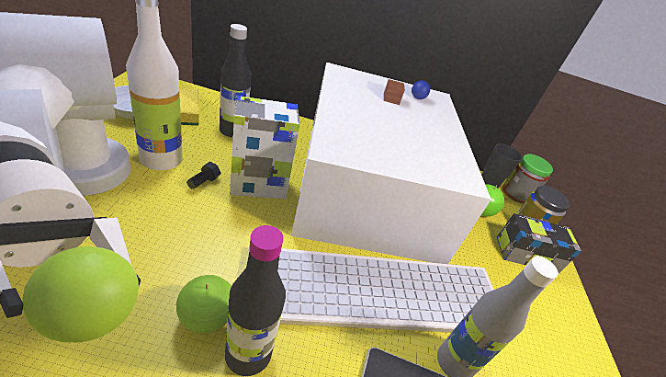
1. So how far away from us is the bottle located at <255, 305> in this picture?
Around 14.9 inches.
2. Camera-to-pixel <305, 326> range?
It's roughly 21.2 inches from the lens.
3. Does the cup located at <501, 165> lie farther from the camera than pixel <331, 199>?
Yes
